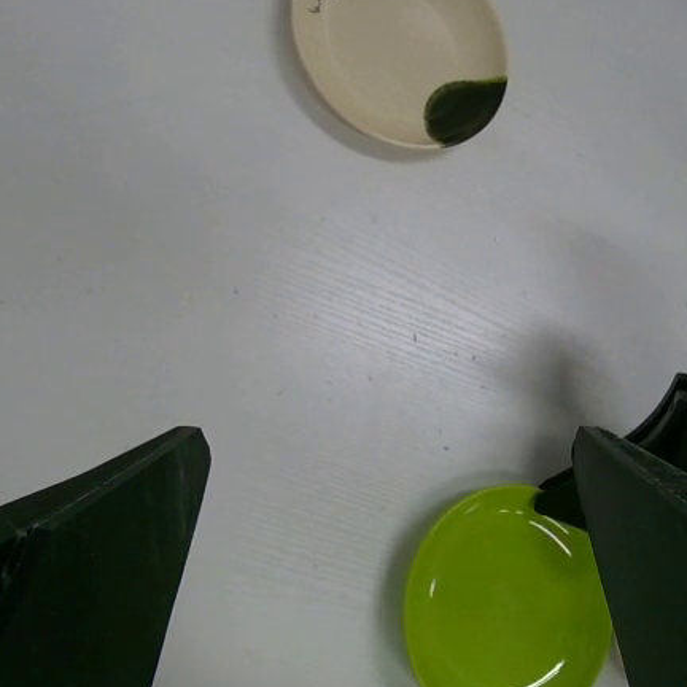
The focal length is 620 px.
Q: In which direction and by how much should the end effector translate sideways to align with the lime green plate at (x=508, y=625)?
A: 6.7 cm right
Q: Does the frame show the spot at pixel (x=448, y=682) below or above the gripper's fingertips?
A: below
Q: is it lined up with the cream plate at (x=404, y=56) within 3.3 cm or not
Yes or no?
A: no
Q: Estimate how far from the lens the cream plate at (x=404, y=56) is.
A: approximately 41.0 cm
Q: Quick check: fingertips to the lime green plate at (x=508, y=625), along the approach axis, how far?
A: approximately 4.1 cm
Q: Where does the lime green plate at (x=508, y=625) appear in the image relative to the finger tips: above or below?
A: below
